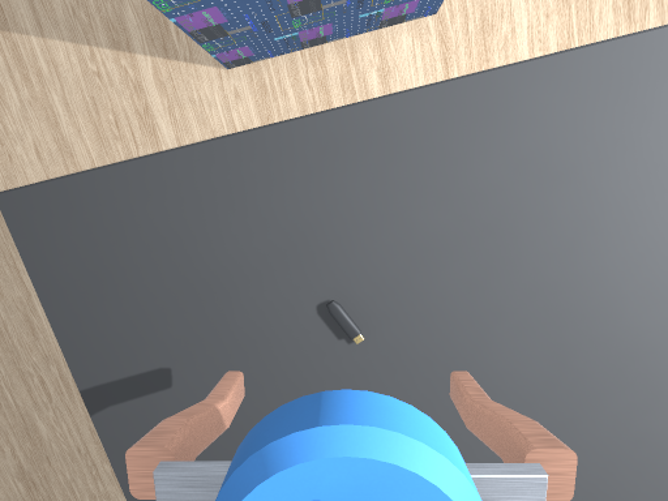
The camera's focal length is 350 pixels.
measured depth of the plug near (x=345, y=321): 0.292 meters
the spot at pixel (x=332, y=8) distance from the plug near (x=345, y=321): 0.872 meters
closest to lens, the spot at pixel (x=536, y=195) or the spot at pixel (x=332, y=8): the spot at pixel (x=536, y=195)
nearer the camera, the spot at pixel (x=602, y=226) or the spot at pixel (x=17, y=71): the spot at pixel (x=602, y=226)
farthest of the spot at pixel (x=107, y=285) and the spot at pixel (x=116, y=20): the spot at pixel (x=116, y=20)
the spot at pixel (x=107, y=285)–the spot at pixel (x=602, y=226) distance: 0.408 meters
